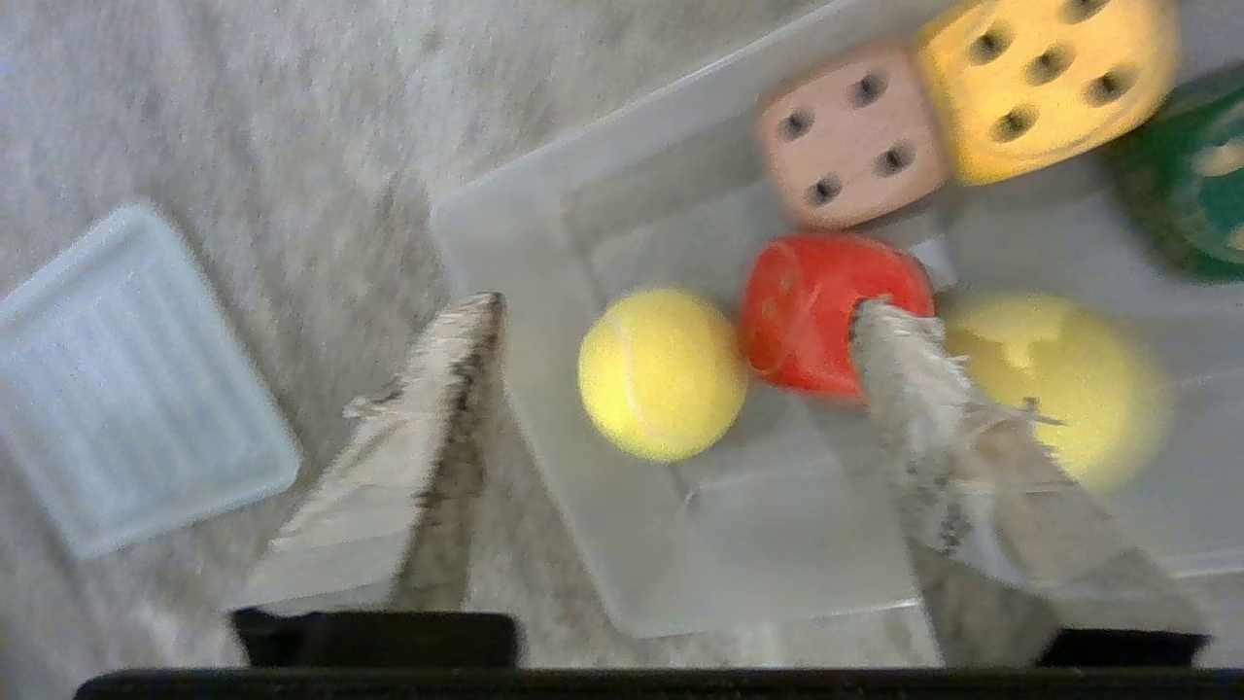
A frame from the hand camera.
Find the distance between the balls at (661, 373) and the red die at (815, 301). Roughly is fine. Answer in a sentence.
They're about 2in apart.
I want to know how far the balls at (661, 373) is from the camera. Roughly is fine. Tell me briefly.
9in or so.
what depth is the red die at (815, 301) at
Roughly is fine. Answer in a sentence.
I'd estimate 8in.
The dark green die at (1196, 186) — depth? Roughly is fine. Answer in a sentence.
I'd say 7in.
